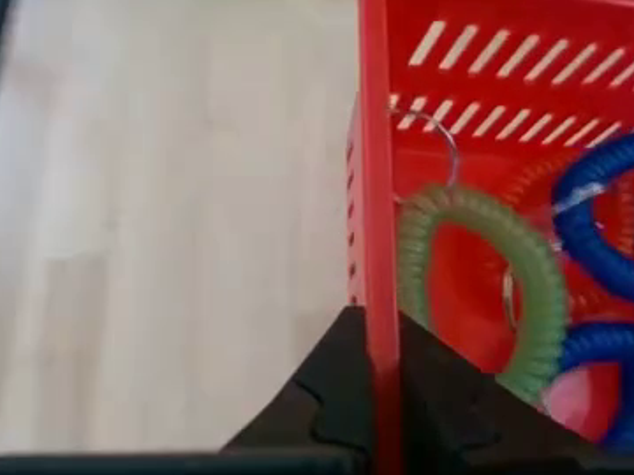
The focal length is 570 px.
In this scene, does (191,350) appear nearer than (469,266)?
No

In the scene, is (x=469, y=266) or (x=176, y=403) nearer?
(x=469, y=266)

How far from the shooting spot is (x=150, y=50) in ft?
1.136

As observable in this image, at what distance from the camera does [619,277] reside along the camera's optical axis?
0.159m

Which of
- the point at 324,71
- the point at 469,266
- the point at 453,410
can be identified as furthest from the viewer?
the point at 324,71

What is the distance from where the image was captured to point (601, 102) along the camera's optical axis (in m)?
0.162

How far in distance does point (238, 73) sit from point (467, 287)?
21.2 centimetres

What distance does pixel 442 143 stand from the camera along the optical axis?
180mm

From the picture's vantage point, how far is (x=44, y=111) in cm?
34.1

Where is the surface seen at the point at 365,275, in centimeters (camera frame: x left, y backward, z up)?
(-0.8, -9.4, -0.6)

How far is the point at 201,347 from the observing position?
0.262 metres

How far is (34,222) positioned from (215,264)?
109mm

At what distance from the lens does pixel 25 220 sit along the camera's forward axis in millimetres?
310

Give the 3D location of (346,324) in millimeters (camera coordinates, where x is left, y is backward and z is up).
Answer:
(-5, -94, -14)

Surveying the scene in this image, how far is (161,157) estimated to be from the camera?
311mm

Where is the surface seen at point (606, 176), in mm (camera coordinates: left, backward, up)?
(-83, -163, 17)

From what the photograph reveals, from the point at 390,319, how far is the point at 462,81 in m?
0.089

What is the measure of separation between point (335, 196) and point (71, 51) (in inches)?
8.02

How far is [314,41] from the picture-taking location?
12.85 inches

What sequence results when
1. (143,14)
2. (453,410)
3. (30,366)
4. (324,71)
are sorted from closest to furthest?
(453,410)
(30,366)
(324,71)
(143,14)

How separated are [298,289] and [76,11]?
0.823 ft

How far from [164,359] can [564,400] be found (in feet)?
0.567
